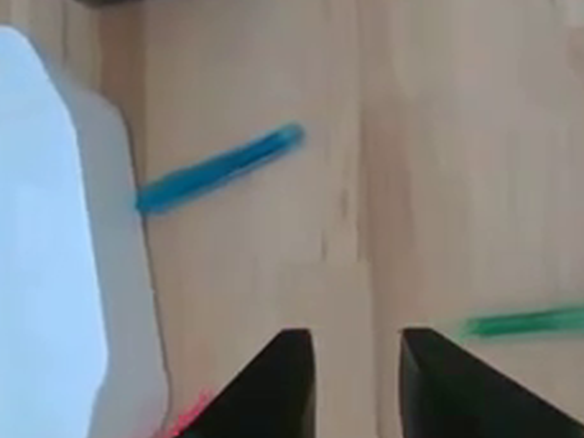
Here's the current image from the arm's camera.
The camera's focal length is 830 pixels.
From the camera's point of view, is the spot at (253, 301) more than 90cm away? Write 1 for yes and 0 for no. 0
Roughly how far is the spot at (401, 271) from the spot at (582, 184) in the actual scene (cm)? 8.4
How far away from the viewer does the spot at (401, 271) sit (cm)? 36.5
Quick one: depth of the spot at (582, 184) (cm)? 34.5
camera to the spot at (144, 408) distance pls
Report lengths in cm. 36.8
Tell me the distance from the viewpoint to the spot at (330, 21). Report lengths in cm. 39.4
